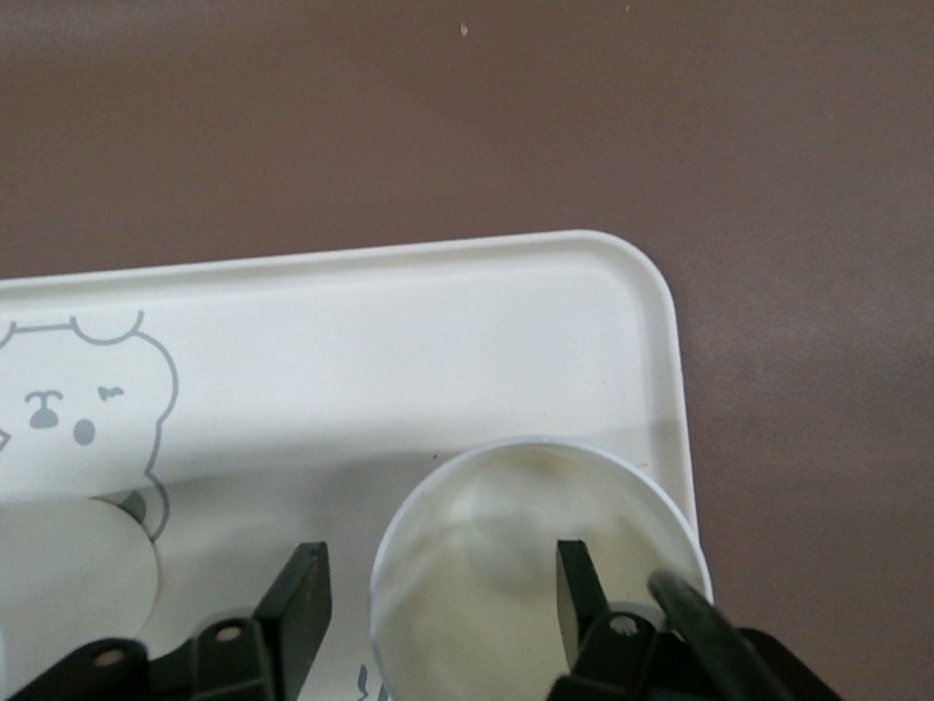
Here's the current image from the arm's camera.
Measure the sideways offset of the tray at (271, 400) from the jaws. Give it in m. 0.066 m to the left.
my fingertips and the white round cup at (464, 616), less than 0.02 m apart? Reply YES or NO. NO.
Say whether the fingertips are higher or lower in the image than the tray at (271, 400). Lower.
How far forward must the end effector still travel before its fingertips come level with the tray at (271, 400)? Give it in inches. Roughly 2.5 in.
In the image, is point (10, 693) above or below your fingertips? Below.
